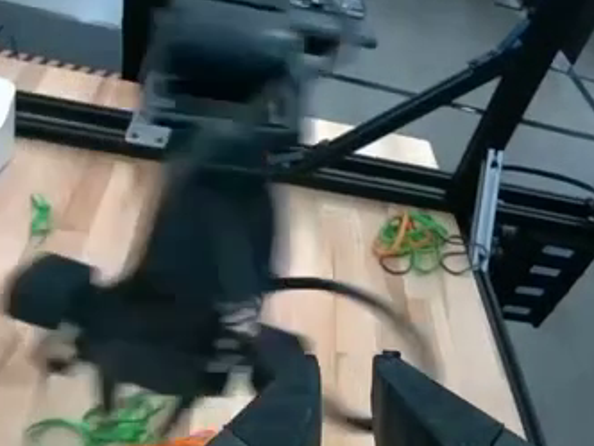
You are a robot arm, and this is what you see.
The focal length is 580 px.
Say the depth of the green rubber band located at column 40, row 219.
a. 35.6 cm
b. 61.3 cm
b. 61.3 cm
